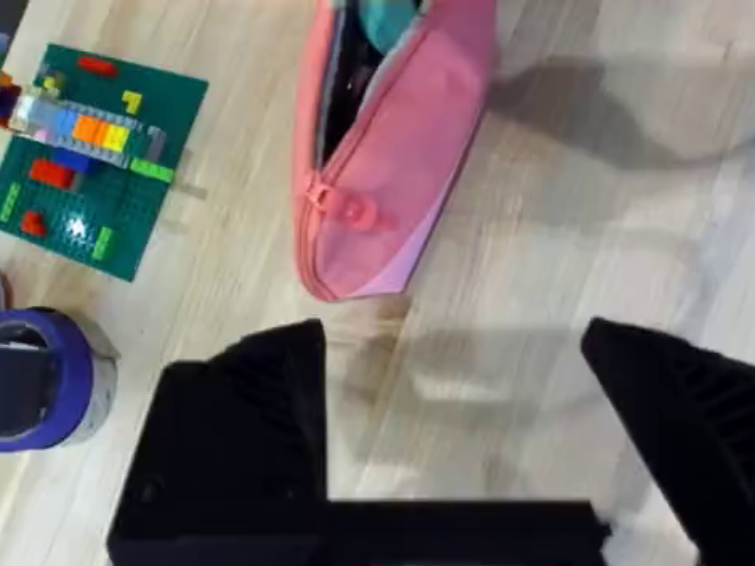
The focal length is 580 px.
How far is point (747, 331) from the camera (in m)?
0.314
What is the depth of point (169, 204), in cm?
43.4
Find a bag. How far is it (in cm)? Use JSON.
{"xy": [388, 105], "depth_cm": 30.3}
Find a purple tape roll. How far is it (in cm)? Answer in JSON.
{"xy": [44, 321], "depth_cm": 39.1}
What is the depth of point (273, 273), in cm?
40.1
